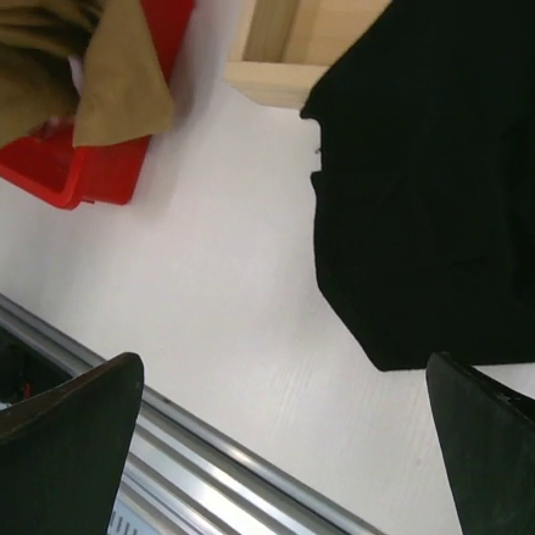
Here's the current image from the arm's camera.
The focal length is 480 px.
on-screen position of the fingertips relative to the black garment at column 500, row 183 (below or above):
Below.
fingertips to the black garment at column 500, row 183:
0.185m.
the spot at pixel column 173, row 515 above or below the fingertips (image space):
Below.
